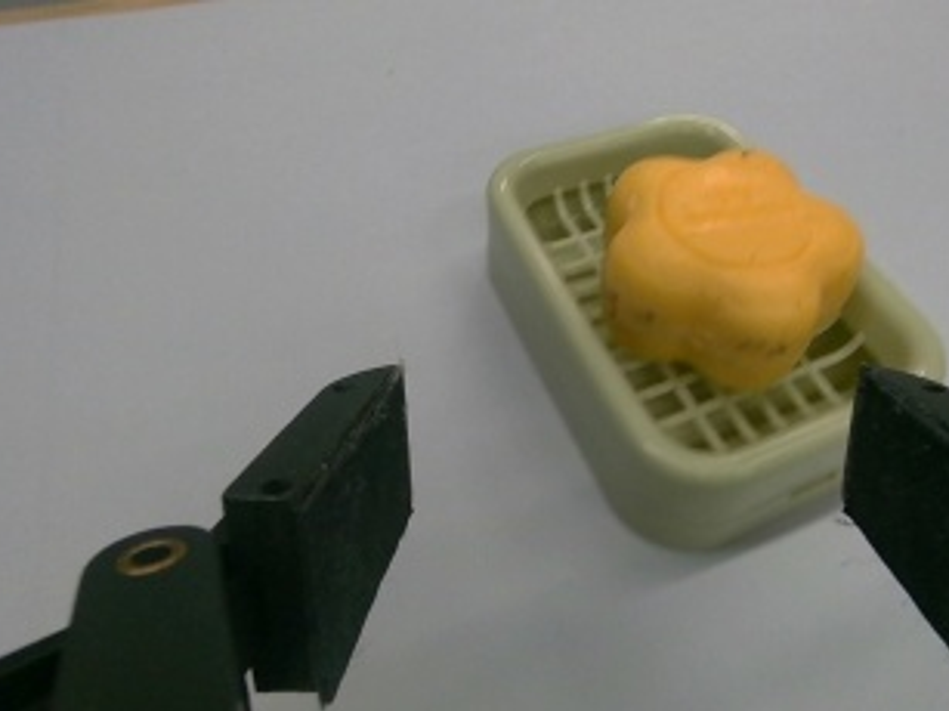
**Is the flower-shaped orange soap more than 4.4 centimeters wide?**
Yes

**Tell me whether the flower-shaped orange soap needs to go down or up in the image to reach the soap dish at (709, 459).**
down

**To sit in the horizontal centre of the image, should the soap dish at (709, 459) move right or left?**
left

